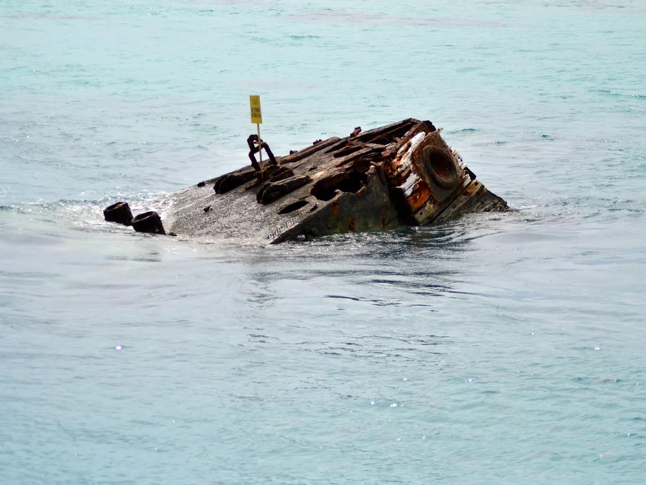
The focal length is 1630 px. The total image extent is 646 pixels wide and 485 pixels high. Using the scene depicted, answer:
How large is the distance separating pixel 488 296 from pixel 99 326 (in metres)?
3.57

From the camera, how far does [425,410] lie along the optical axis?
31.4ft

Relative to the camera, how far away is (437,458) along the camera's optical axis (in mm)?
8618

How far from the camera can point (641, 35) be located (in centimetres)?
7859

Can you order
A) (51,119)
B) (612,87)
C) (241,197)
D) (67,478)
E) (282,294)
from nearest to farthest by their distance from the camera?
(67,478) → (282,294) → (241,197) → (51,119) → (612,87)

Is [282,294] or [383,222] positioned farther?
[383,222]

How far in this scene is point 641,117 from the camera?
4120 cm

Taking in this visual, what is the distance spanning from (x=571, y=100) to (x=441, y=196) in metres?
29.5

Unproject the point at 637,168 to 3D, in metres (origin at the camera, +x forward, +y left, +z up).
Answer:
(28.93, -5.58, 1.31)

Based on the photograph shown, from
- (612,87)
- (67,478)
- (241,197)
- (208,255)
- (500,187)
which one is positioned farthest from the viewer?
(612,87)

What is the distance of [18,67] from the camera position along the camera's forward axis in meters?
61.8

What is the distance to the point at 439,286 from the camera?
14205 millimetres

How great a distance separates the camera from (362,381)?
10235mm

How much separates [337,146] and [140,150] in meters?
13.6

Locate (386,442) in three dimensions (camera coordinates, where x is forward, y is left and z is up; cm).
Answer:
(890, -35, -109)

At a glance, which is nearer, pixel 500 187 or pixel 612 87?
pixel 500 187

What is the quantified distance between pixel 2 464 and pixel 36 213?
40.5ft

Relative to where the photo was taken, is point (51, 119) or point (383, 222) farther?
point (51, 119)

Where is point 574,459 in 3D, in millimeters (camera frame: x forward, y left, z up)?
(8581, -1325, -1143)

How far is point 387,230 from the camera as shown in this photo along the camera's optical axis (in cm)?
1810

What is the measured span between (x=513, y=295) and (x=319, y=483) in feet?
19.1

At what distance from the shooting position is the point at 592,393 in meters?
9.98

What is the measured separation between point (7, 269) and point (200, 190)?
23.1 ft
